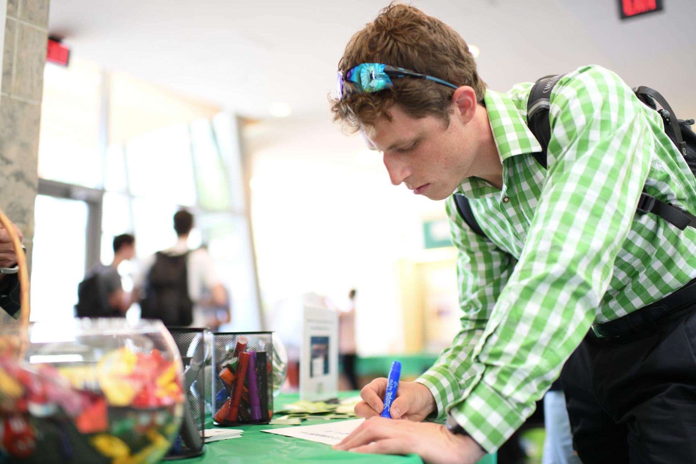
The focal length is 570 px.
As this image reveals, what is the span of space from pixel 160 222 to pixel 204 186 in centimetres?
90

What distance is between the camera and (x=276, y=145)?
7480 mm

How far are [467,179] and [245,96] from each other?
547cm

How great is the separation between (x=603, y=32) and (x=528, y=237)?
4477mm

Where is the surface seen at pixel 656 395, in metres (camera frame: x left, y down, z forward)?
(-0.53, 0.28, 0.96)

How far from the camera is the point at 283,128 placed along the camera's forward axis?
6.98 m

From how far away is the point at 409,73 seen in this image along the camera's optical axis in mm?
936

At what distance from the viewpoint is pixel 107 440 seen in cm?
52

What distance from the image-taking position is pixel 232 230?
287 inches

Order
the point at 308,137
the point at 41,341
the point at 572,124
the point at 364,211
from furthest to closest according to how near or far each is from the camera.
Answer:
1. the point at 364,211
2. the point at 308,137
3. the point at 572,124
4. the point at 41,341

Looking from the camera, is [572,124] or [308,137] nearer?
[572,124]

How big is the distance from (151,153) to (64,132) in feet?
3.72

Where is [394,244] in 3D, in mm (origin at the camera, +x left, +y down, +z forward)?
(-972, 266, 11703)

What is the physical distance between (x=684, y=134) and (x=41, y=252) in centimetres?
548

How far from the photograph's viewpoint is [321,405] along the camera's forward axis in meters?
1.44

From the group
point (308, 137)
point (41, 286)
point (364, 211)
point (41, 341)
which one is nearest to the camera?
point (41, 341)

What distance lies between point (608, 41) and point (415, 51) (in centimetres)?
446

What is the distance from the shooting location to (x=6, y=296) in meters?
1.12

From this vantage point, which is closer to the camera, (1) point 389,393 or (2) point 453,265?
(1) point 389,393

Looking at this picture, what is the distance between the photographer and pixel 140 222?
6.29 m

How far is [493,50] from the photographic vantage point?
4969 millimetres

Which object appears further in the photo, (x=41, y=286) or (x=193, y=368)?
(x=41, y=286)

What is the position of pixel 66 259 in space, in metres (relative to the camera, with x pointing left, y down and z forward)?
(2.75, 0.26, 5.53)
